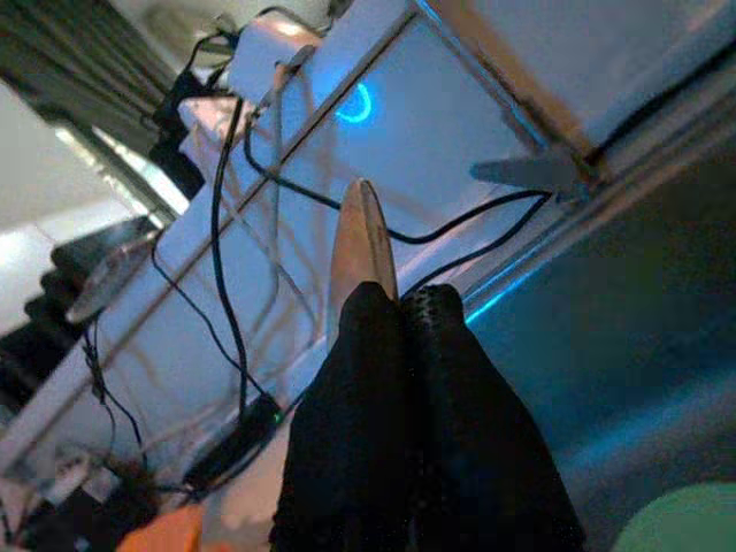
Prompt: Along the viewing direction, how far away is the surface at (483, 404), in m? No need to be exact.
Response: 0.06 meters

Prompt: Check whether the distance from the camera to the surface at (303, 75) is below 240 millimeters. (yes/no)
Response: no

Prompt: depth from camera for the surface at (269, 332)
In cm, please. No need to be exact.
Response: 53 centimeters

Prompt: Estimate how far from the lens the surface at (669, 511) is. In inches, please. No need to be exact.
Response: 12 inches

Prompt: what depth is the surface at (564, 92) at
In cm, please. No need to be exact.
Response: 38 centimeters

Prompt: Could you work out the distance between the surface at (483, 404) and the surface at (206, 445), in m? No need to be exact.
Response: 0.60 meters

